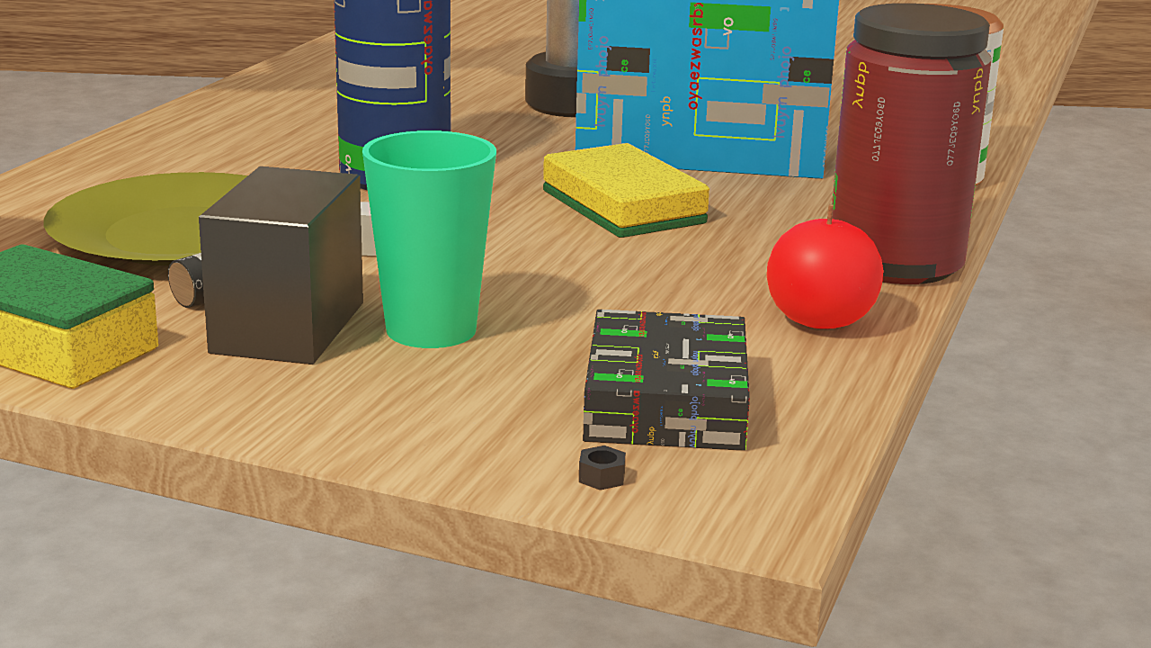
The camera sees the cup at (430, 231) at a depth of 31.4in.
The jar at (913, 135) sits 34.9in from the camera.
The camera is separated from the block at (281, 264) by 31.0in.
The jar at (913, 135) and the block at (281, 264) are 13.6in apart.
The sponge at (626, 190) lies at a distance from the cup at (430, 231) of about 8.6in.
